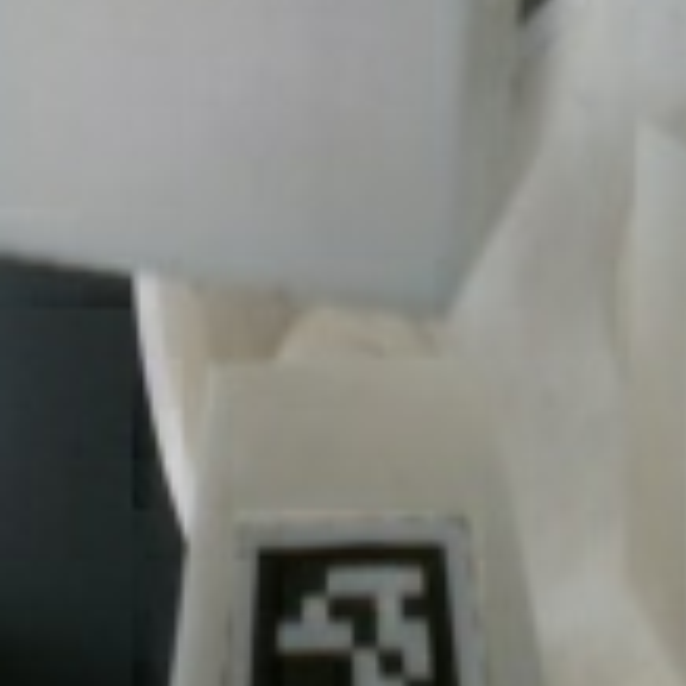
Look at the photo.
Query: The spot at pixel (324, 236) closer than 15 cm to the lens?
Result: yes
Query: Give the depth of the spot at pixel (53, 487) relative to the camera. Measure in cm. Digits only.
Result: 17.7
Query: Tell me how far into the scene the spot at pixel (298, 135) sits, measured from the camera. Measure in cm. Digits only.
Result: 7.1
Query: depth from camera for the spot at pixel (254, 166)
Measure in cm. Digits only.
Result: 7.2
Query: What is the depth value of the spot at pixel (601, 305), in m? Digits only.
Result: 0.151
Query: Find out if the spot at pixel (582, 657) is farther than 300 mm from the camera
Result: no
